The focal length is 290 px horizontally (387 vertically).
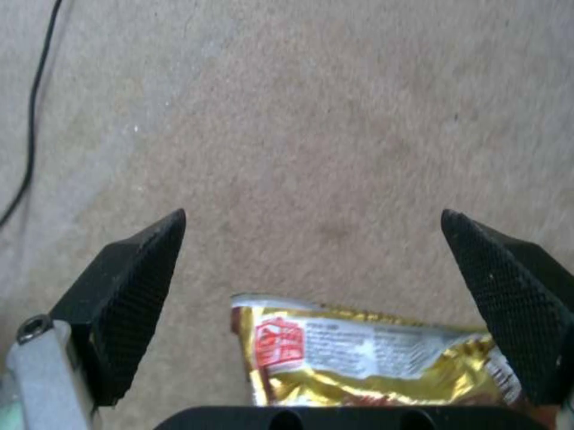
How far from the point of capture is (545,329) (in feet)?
0.246

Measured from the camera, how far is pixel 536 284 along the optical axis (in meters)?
0.078

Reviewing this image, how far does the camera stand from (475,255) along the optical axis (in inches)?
4.01

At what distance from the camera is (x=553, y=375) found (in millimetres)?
73

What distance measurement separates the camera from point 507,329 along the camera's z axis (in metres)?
0.087

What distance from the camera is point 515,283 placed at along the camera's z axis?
84 mm

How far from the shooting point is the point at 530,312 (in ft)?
0.259

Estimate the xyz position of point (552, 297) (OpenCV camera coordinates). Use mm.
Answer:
(66, 16, 73)

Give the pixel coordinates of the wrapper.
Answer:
(371, 358)

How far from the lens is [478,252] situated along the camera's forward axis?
10.0 centimetres

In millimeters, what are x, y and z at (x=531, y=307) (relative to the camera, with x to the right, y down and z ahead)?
(65, 19, 79)
